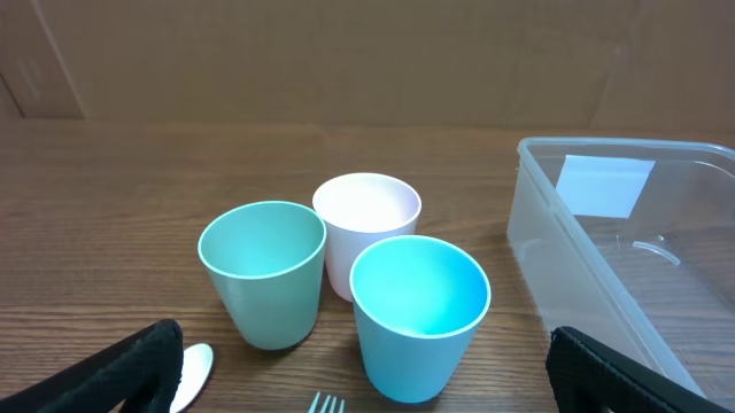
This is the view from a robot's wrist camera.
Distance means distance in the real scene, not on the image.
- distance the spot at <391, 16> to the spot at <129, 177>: 393 mm
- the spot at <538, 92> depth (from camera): 566 mm
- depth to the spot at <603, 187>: 344 mm
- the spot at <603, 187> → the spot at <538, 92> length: 275 mm
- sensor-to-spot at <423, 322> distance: 260 mm
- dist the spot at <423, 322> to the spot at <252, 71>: 446 mm
